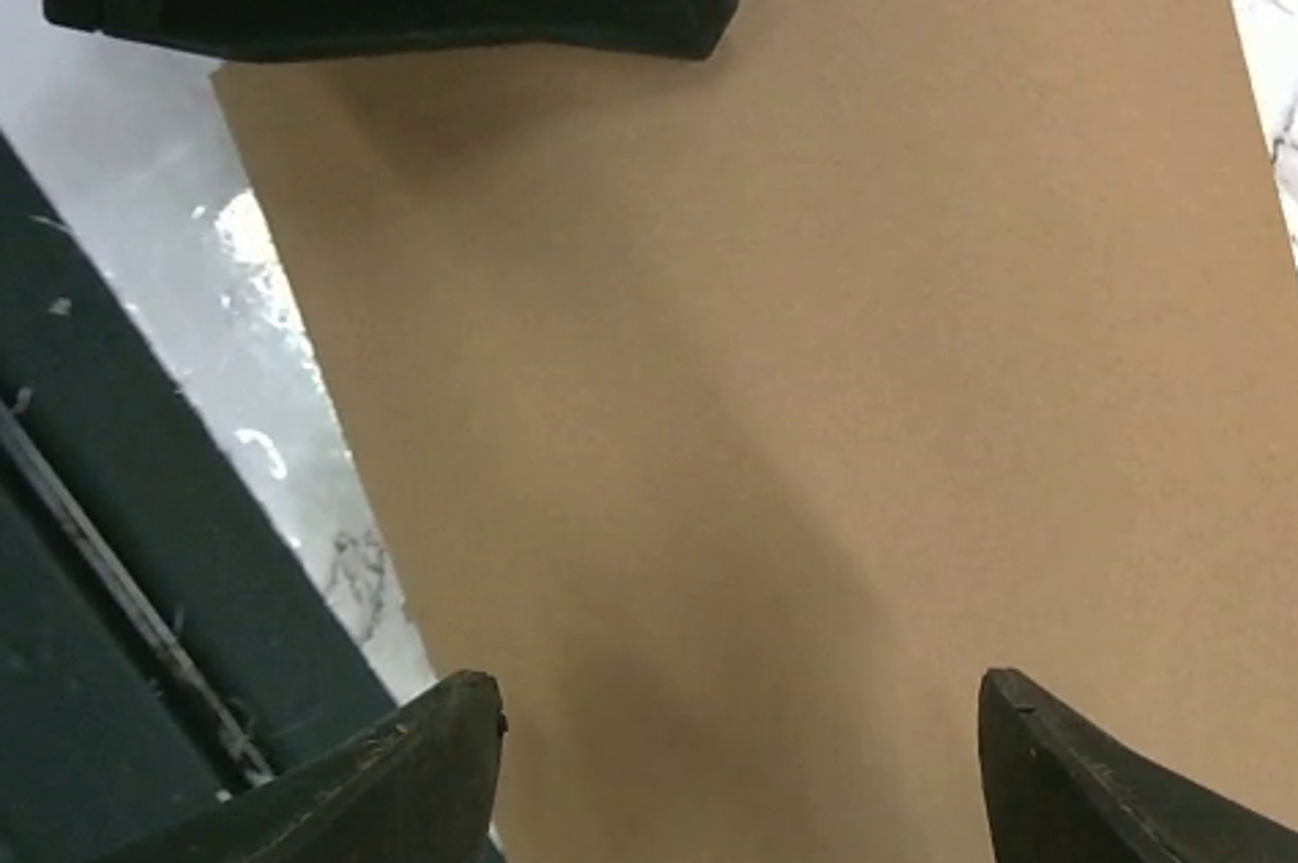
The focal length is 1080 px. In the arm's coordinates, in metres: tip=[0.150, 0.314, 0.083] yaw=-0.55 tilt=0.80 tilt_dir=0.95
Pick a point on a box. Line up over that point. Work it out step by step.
Box: at (821, 372)
Where the gripper would land: (727, 654)
Error right in the picture: about 0.016 m
Error up in the picture: about 0.047 m
Picture right, in the arm's axes = (cos(yaw), sin(yaw)) = (cos(-0.55), sin(-0.55)) = (0.853, -0.523)
Picture up, in the arm's axes = (-sin(yaw), cos(yaw)) = (0.523, 0.853)
Move = error right * picture right + error up * picture up = 0.016 * (0.853, -0.523) + 0.047 * (0.523, 0.853) = (0.038, 0.032) m
New position = tip + move = (0.150, 0.314) + (0.038, 0.032) = (0.188, 0.346) m
Length of the move = sqrt(0.038^2 + 0.032^2) = 0.050 m
Lined up to begin with (within 0.02 m)? 0.050 >= 0.02, so no
